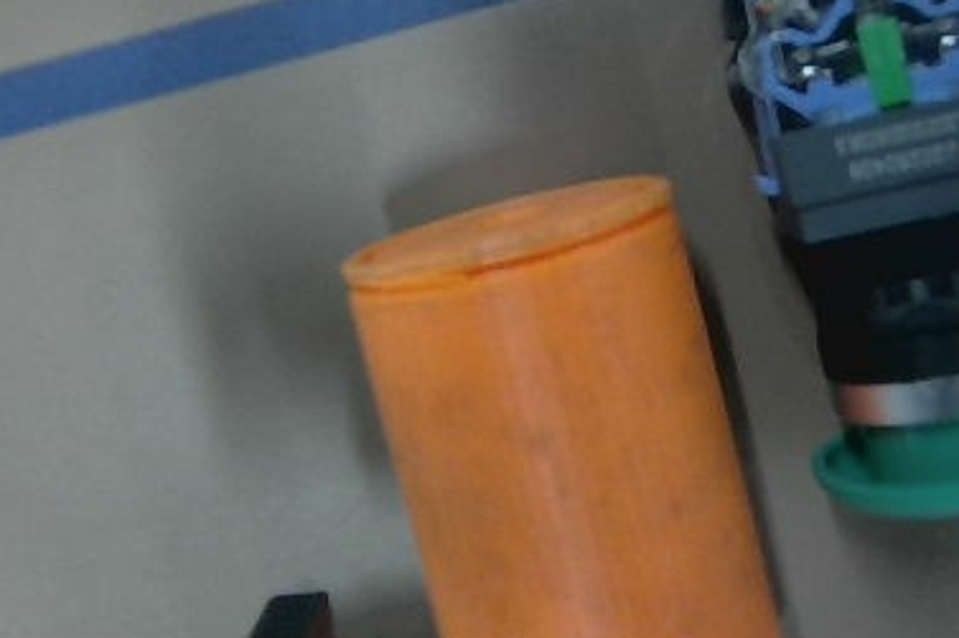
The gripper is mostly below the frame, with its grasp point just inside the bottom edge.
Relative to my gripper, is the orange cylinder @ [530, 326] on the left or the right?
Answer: Left.
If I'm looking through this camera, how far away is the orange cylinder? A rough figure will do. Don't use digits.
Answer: One hundred thirty-six millimetres.
